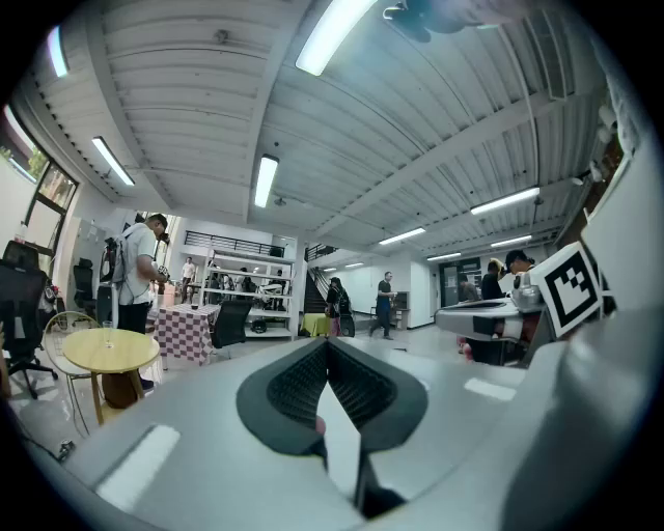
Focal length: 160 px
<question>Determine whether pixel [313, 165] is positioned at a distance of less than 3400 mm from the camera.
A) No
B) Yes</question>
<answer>B</answer>
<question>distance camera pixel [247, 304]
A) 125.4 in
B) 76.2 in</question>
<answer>B</answer>
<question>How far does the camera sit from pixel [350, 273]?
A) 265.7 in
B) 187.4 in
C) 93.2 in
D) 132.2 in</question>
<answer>A</answer>
